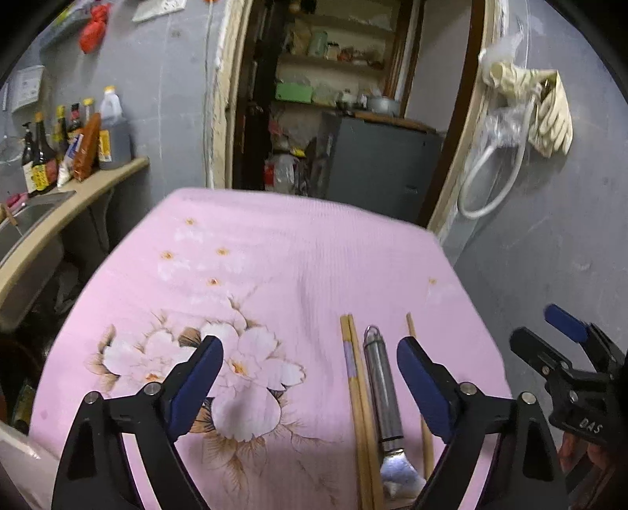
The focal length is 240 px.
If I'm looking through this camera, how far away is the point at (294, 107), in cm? 150.6 cm from the camera.
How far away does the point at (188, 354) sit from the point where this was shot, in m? I'd say 0.171 m.
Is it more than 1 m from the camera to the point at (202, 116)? no
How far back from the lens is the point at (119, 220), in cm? About 64.6 cm.
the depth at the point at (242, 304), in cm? 21.8 cm, roughly.
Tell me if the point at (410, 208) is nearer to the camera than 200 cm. yes
